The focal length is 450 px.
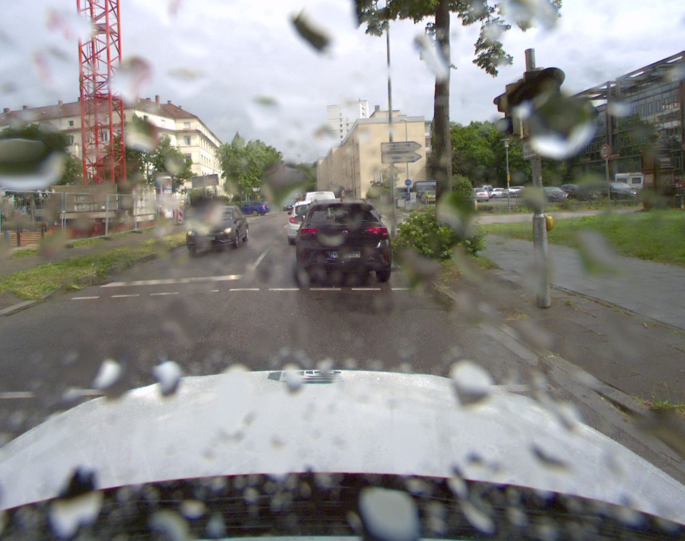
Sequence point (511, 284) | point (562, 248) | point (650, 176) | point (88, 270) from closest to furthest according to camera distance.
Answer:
1. point (511, 284)
2. point (88, 270)
3. point (562, 248)
4. point (650, 176)

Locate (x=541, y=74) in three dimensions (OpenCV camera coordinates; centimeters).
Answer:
(239, -236, 543)

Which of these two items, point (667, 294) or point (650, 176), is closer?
point (667, 294)

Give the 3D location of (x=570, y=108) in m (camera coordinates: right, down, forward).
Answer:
(2.84, -2.04, 5.73)

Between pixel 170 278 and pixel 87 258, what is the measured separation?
160 inches

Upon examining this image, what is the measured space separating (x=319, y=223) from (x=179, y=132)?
72.9 meters

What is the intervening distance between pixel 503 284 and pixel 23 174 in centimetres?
4591

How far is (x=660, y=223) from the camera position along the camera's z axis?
13756 millimetres

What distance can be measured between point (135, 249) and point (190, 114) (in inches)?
2663

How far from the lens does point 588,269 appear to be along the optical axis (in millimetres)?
8130

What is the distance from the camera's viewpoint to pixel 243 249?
1434 cm

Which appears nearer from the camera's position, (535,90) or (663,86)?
(535,90)

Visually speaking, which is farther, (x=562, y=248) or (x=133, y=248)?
(x=133, y=248)

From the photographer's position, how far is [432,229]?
10.0 meters

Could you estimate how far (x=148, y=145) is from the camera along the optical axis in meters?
36.5

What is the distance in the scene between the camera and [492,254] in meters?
10.5

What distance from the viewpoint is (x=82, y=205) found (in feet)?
83.4

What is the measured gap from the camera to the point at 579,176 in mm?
79618

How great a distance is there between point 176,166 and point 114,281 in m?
41.5

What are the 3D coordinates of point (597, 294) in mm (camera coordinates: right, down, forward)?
(3237, 259, 6289)

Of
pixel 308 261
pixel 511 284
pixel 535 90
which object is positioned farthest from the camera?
pixel 308 261

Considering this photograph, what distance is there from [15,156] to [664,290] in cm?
4874

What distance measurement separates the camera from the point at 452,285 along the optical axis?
26.2 ft
